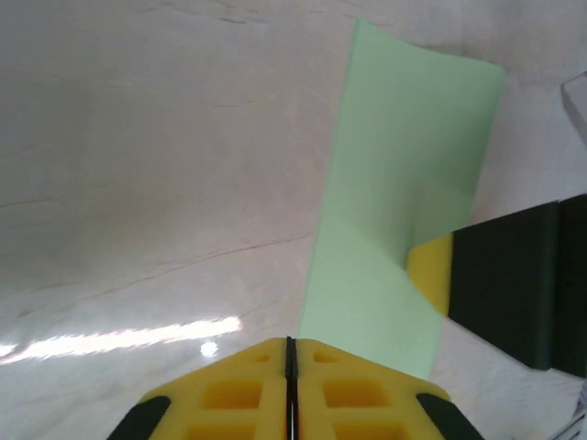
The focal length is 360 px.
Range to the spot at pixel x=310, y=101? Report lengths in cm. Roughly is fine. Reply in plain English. Roughly 14 centimeters from the viewpoint.
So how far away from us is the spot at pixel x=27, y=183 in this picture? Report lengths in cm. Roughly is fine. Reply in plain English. Looks like 10 centimeters.
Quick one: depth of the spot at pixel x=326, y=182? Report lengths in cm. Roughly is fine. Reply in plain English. Estimated at 16 centimeters.
